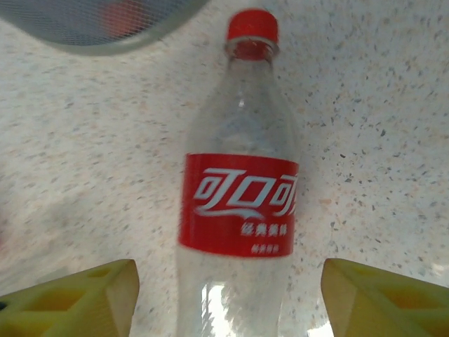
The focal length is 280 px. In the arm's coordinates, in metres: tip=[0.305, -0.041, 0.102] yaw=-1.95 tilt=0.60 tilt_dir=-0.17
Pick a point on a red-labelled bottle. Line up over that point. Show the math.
Red-labelled bottle: pixel (238, 203)
Spot straight below the gripper: (238, 258)
Gap right in the picture ≈ 0.001 m
Gap up in the picture ≈ 0.023 m
Picture right, in the arm's axes = (cos(yaw), sin(yaw)) = (cos(-1.95), sin(-1.95)) = (-0.370, -0.929)
Picture up, in the arm's axes = (-sin(yaw), cos(yaw)) = (0.929, -0.370)
Move = gap right · picture right + gap up · picture up = 0.001 · (-0.370, -0.929) + 0.023 · (0.929, -0.370) = (0.021, -0.009) m
Target = tip + move = (0.305, -0.041) + (0.021, -0.009) = (0.326, -0.050) m
Length of the move = √(0.021² + (-0.009)²) = 0.023 m
Lined up before moving (within 0.02 m)? 0.023 ≥ 0.02, so no
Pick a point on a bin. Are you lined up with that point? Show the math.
Bin: pixel (98, 24)
Spot straight below the gripper: (238, 258)
Gap right in the picture ≈ -0.095 m
Gap up in the picture ≈ 0.142 m
Picture right, in the arm's axes = (cos(yaw), sin(yaw)) = (cos(-1.95), sin(-1.95)) = (-0.370, -0.929)
Picture up, in the arm's axes = (-sin(yaw), cos(yaw)) = (0.929, -0.370)
Move = gap right · picture right + gap up · picture up = -0.095 · (-0.370, -0.929) + 0.142 · (0.929, -0.370) = (0.167, 0.036) m
Target = tip + move = (0.305, -0.041) + (0.167, 0.036) = (0.472, -0.005) m
Length of the move = √(0.167² + 0.036²) = 0.171 m
Lined up (within 0.02 m)? 0.171 ≥ 0.02, so no
